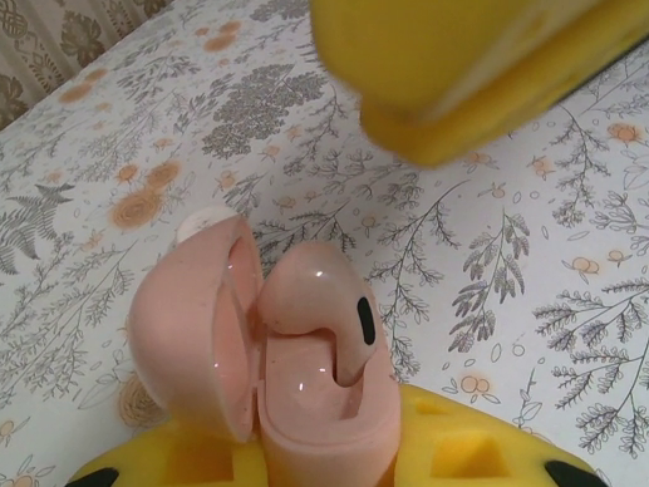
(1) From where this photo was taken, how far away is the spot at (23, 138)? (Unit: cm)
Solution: Somewhere near 52.3 centimetres.
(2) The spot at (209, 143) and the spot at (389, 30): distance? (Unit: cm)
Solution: I'd say 41.9 centimetres.
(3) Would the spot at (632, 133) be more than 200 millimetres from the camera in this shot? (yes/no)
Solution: yes
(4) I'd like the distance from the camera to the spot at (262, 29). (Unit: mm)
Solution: It's roughly 586 millimetres from the lens.
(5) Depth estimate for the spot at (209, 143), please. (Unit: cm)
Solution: Roughly 44.2 centimetres.
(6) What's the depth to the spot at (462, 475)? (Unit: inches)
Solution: It's about 2.8 inches away.
